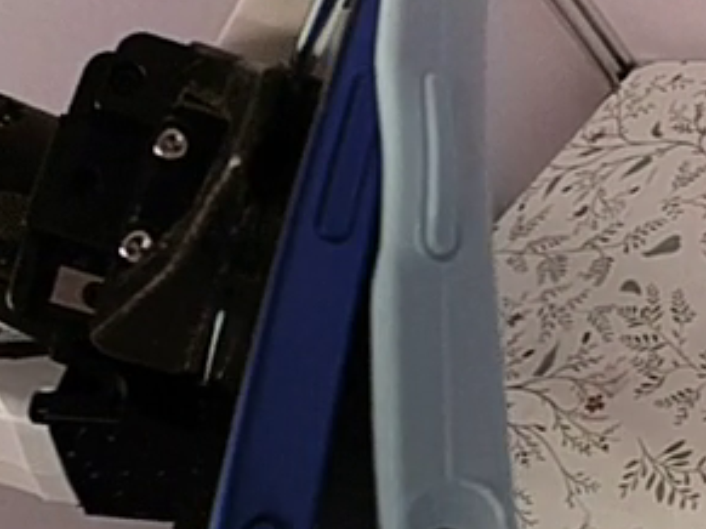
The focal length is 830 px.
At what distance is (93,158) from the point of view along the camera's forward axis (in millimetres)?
185

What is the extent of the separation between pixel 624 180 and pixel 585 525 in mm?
321

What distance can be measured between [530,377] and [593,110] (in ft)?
1.310

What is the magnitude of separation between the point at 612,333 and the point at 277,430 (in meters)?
0.495

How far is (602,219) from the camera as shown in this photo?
639 millimetres

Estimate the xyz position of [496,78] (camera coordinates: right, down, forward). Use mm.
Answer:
(140, -188, 813)

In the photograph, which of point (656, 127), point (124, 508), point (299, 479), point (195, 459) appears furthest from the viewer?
point (656, 127)

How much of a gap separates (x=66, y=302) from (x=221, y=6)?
56.7cm

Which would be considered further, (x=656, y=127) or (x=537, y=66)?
(x=537, y=66)

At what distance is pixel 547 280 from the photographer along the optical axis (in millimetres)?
638

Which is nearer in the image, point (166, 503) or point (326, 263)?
point (326, 263)

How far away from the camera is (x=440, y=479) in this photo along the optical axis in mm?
63

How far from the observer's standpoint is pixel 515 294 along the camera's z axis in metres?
0.654

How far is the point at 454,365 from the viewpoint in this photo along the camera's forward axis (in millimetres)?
66

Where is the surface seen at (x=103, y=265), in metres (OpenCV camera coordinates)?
(-0.057, 0.000, 0.185)

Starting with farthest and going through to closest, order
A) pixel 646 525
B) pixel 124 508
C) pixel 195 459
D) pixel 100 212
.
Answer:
pixel 646 525, pixel 124 508, pixel 195 459, pixel 100 212

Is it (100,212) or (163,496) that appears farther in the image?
(163,496)

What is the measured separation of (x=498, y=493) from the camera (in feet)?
0.205

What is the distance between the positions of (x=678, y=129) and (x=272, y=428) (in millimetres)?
648

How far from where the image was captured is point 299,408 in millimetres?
77

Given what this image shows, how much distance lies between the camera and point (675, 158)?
622 mm

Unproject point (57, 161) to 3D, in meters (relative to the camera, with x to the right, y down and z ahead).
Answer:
(-0.069, -0.024, 0.184)
